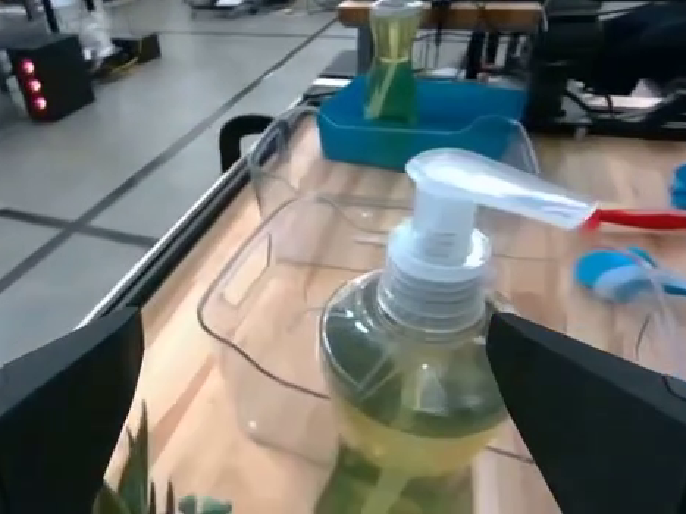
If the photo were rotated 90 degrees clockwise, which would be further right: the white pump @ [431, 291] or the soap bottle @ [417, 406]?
the white pump
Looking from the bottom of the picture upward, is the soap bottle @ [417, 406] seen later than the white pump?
no
